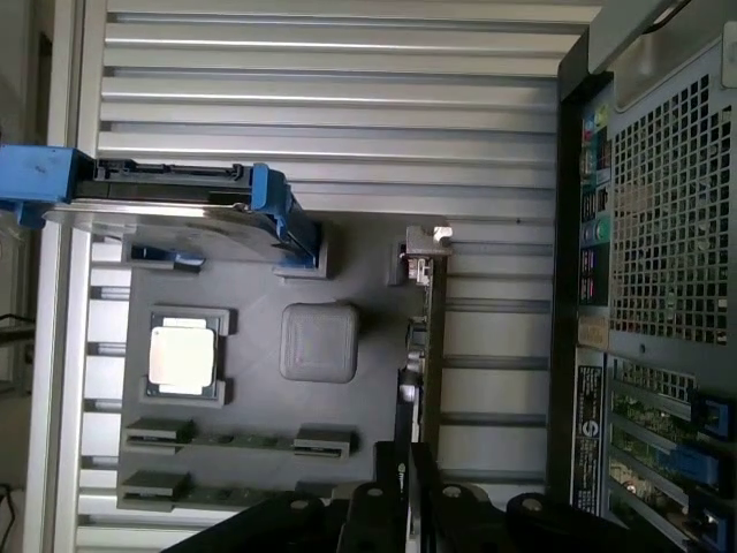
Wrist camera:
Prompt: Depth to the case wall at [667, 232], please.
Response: approximately 0.208 meters

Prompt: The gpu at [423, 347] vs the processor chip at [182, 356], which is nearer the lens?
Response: the gpu

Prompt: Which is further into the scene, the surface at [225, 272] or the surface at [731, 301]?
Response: the surface at [225, 272]

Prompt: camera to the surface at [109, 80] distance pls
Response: approximately 0.327 meters

